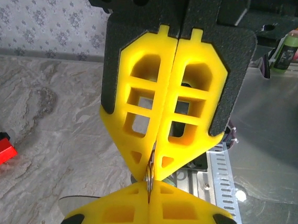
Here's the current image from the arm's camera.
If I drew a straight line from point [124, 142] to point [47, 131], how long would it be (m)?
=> Around 0.429 meters
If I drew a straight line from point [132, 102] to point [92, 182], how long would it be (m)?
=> Around 0.337 meters
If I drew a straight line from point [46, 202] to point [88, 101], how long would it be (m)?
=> Around 0.260 meters
